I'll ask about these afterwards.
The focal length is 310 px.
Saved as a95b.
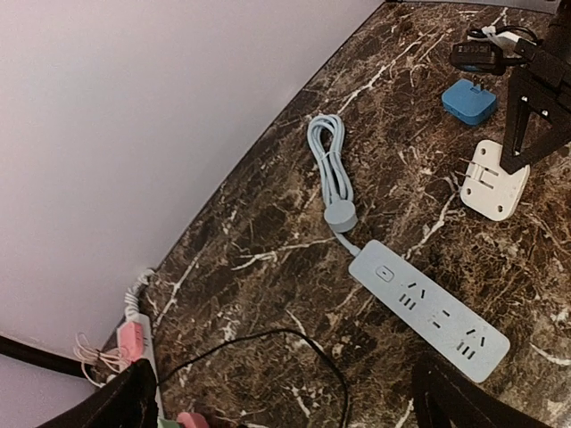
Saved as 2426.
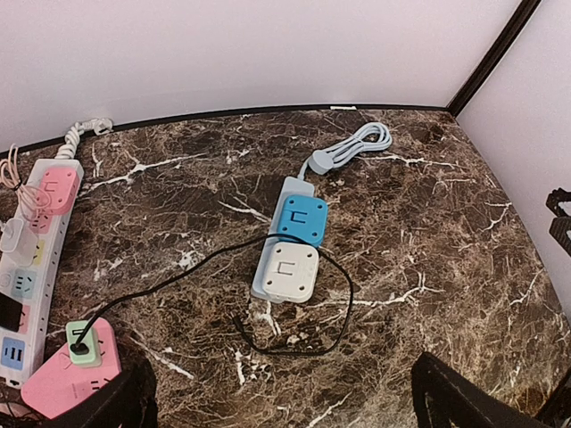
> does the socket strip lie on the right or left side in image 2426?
left
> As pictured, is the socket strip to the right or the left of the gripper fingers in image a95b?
right
